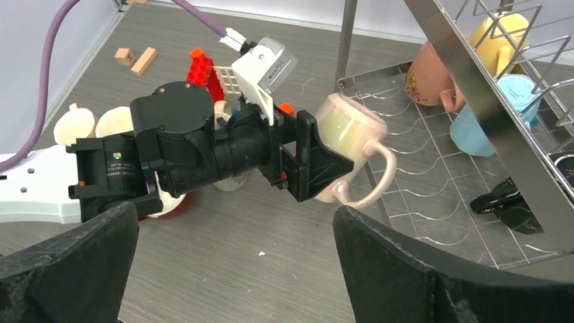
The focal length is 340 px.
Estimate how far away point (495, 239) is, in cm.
48.7
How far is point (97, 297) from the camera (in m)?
0.107
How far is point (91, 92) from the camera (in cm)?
80.3
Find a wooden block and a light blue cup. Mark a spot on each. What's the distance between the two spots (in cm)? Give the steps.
Wooden block: at (148, 55), depth ≈ 79.7 cm
Light blue cup: at (468, 136), depth ≈ 49.6 cm
Difference in the image plane ≈ 60.5 cm
Depth difference = 79.7 - 49.6 = 30.1 cm
Straight-line distance = √(difference in the image plane² + depth difference²) = √(60.5² + 30.1²) = 67.6 cm
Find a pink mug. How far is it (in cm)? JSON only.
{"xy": [429, 87], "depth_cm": 53.3}
